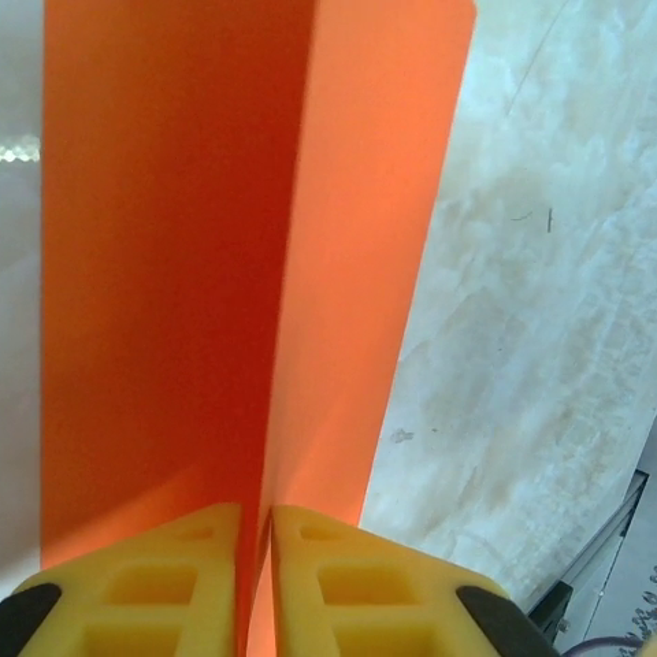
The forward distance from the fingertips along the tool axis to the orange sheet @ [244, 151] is 1.4 centimetres.
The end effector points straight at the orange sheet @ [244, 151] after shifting 0.3 centimetres left and 6.1 centimetres up.
